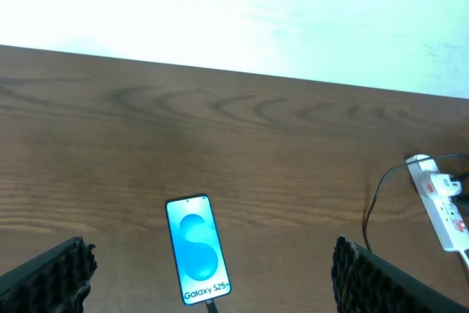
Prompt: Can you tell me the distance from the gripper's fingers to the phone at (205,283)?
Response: about 14.2 in

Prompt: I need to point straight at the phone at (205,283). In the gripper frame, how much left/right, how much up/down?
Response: 0.6 in left; 11.2 in down

